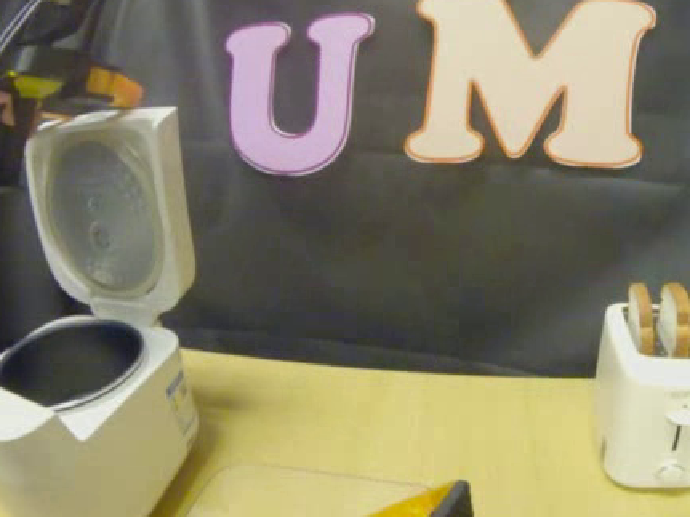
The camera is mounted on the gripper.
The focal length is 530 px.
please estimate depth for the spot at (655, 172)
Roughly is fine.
Approx. 64 centimetres

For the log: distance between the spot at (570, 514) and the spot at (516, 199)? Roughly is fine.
Approx. 51 centimetres

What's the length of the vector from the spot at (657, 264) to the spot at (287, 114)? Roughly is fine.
Approx. 67 centimetres

